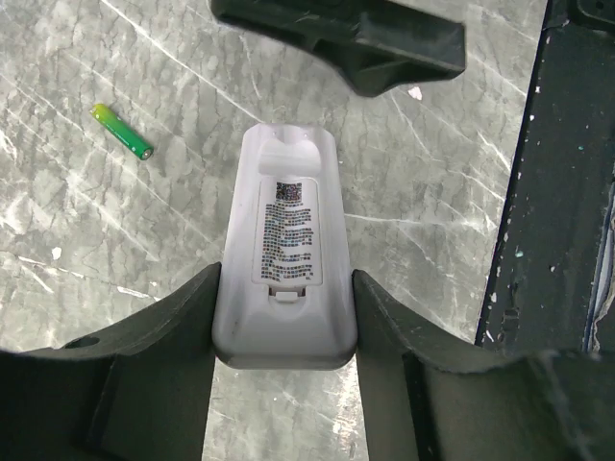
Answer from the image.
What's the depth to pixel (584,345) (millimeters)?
223 millimeters

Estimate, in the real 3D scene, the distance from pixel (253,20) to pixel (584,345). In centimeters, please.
25.1 centimeters

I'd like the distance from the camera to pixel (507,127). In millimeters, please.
244 millimeters

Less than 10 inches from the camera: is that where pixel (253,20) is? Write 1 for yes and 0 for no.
1

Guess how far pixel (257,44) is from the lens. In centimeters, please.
24.5 centimeters

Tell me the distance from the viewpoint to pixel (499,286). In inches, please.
9.0 inches

